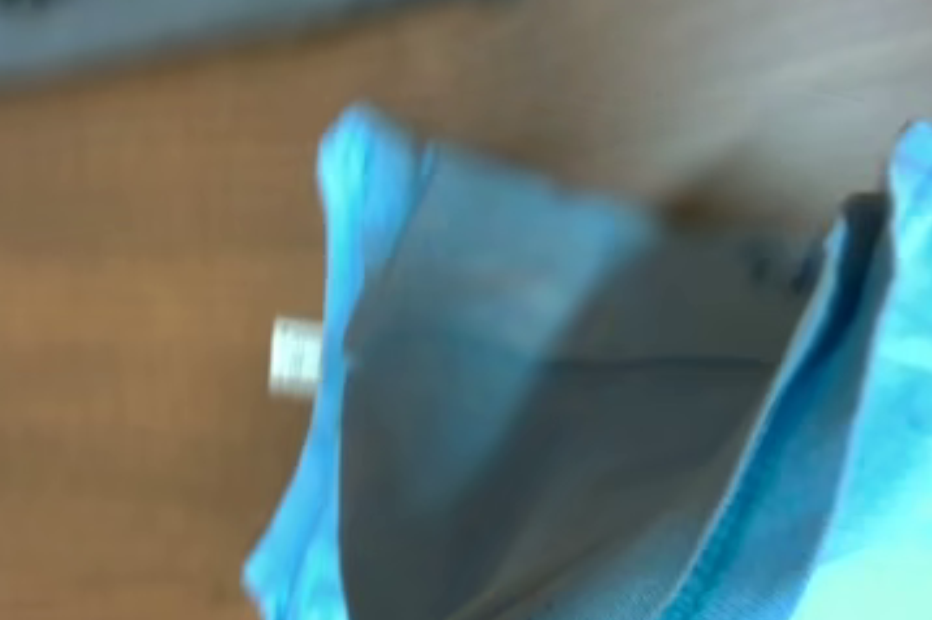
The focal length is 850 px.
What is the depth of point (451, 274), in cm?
34.8
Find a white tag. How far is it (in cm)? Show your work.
Pixel: (295, 352)
Opposite edges: (292, 397), (299, 322)
Size in pixels = √((299 - 292)² + (397 - 322)²) = 75 px
Real size ≈ 3.4 cm
Distance from the camera = focal length · real size / size in pixels = 850 · 3.4 / 75 = 38.5 cm
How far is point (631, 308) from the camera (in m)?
0.334
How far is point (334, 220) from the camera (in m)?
0.354
